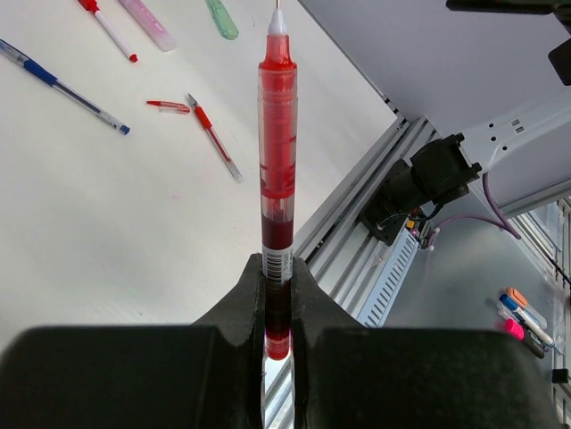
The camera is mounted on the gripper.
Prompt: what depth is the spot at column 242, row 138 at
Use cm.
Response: 47.4cm.

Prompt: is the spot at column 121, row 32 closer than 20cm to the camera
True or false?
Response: False.

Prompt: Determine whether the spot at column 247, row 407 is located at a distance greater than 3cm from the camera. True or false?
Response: True.

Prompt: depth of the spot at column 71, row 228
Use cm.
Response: 31.6cm.

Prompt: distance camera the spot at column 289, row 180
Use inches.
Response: 3.7in.

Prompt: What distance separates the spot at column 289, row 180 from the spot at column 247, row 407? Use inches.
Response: 2.2in.

